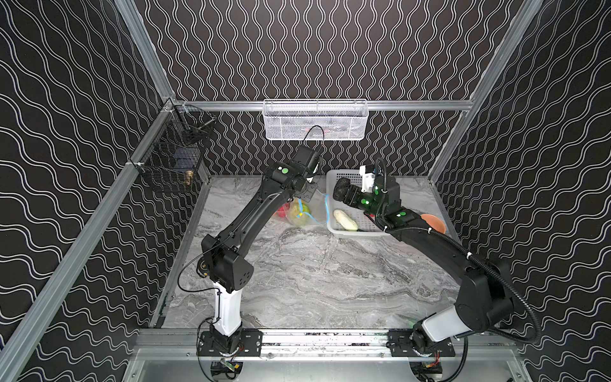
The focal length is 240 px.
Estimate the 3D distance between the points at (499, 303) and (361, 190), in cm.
42.1
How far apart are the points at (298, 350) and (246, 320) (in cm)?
19.9
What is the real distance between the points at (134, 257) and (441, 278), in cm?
107.1
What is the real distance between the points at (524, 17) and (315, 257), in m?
1.03
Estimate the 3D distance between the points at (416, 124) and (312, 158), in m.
0.66
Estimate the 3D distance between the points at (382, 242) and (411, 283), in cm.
18.7
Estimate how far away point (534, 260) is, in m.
0.70
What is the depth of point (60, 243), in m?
0.52
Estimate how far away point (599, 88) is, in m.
0.53
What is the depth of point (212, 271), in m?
0.53
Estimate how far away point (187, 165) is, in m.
0.86
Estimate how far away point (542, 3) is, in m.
0.69
